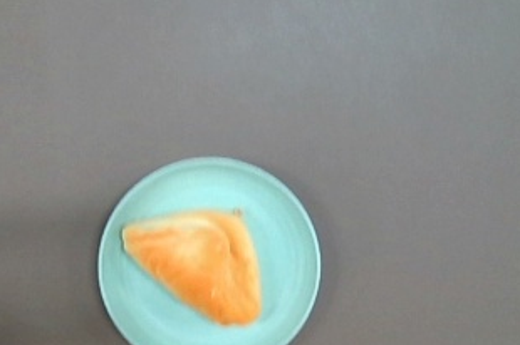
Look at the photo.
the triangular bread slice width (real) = 0.10 meters.
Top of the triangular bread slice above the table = 0.05 meters.
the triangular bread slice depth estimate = 0.56 meters.
